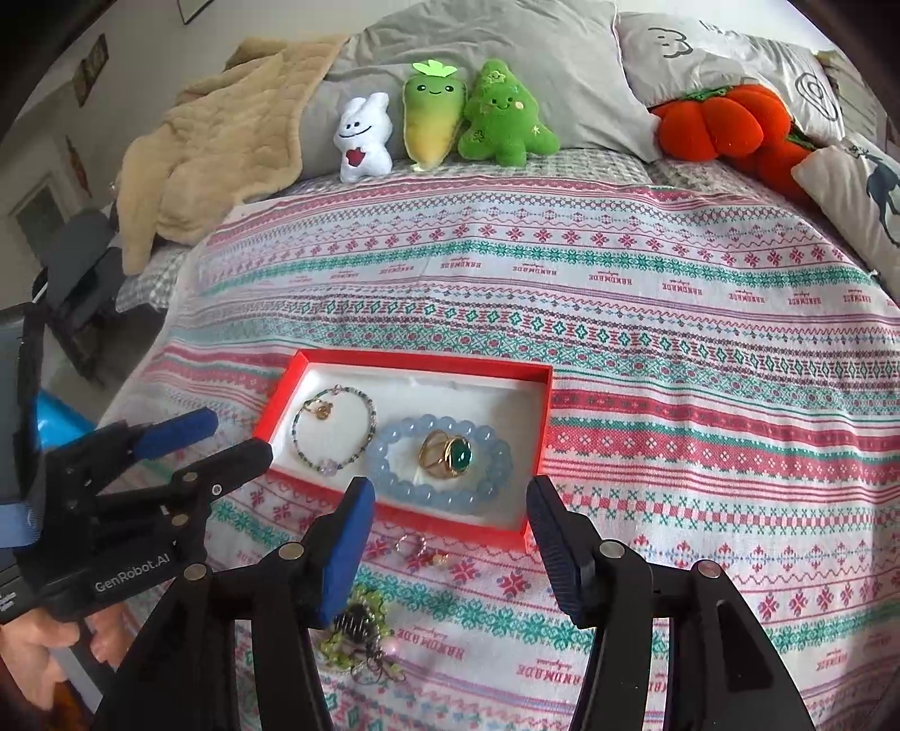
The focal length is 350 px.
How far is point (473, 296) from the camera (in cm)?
29.8
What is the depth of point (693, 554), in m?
0.15
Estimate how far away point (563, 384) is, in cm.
23.1
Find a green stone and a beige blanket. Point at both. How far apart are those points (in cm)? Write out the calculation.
Green stone: pixel (460, 452), depth ≈ 17.8 cm
Beige blanket: pixel (223, 148), depth ≈ 58.6 cm
Offset in the image plane ≈ 90.9 cm
Depth offset = 58.6 - 17.8 = 40.8 cm
Straight-line distance = √(offset in the image plane² + depth offset²) = √(90.9² + 40.8²) = 99.6 cm
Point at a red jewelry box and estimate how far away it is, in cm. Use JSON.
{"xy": [376, 361], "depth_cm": 22.3}
